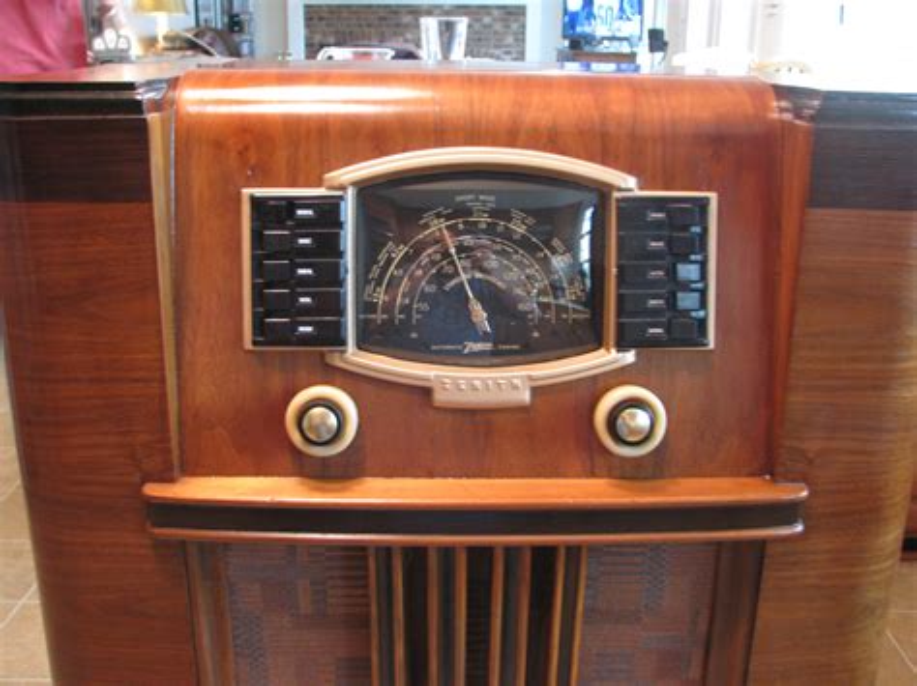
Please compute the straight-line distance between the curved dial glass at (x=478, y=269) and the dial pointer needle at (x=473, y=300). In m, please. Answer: The straight-line distance between the curved dial glass at (x=478, y=269) and the dial pointer needle at (x=473, y=300) is 0.023 metres.
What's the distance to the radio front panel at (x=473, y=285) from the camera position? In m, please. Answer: Relative to the camera, the radio front panel at (x=473, y=285) sits at a depth of 1.018 metres.
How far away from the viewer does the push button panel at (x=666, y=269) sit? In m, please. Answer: The distance from the camera to the push button panel at (x=666, y=269) is 1.006 metres.
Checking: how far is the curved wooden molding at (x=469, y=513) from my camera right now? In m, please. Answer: The camera is separated from the curved wooden molding at (x=469, y=513) by 1.014 metres.
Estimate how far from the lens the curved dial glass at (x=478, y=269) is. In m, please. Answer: The range from the camera to the curved dial glass at (x=478, y=269) is 1.016 metres.
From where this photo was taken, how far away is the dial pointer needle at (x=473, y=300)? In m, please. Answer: Relative to the camera, the dial pointer needle at (x=473, y=300) sits at a depth of 1.021 metres.
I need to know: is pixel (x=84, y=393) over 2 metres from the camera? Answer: Nope.
